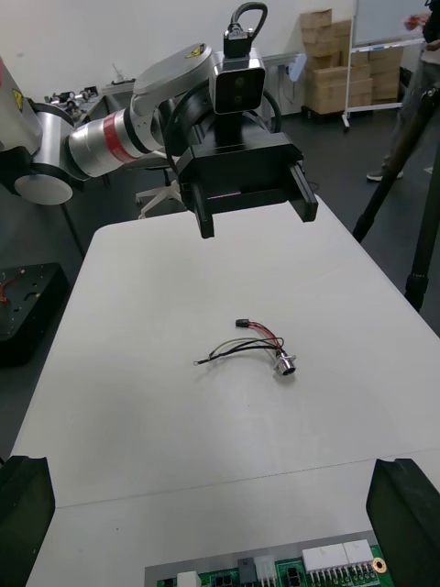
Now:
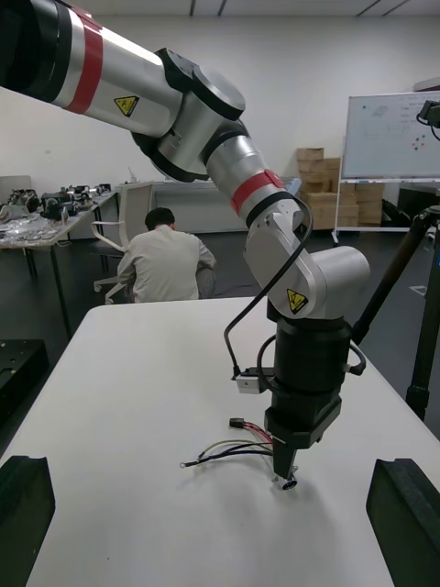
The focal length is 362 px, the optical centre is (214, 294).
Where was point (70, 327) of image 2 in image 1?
[82, 249]
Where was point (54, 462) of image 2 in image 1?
[86, 371]
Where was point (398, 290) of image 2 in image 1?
[412, 174]
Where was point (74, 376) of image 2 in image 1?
[91, 296]
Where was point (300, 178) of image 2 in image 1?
[305, 52]
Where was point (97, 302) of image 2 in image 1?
[104, 219]
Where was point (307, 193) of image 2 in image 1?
[314, 70]
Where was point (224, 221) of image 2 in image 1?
hidden
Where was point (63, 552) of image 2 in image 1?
[106, 436]
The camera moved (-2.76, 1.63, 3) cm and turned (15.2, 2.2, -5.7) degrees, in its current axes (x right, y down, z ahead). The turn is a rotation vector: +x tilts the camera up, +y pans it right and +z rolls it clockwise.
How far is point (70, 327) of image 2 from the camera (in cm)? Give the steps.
In image 1: (82, 249)
Lens distortion: small
Without the rotation = (82, 249) rotated by (-15.2, -2.2, 5.7) degrees = (67, 332)
Disparity in y = 332 - 327 = 5 px, too small to triangulate
Estimated depth: about 248.6 cm
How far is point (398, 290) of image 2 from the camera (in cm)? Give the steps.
In image 1: (412, 174)
Lens distortion: small
Without the rotation = (412, 174) rotated by (-15.2, -2.2, 5.7) degrees = (392, 293)
Disparity in x = 392 - 398 = -6 px, too small to triangulate
Estimated depth: about 335.8 cm
